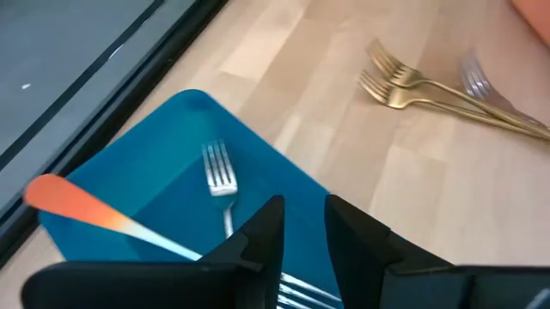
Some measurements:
[request] Should the end effector go left or right so it's aligned with the steel-tined fork at 218,167?
[reply] left
[request] right shift needed to reach the blue container at 143,174?
[reply] no
[request] how far do I still have to push forward to be even with the blue container at 143,174
Measure in inches. Just the number.
[reply] 4.0
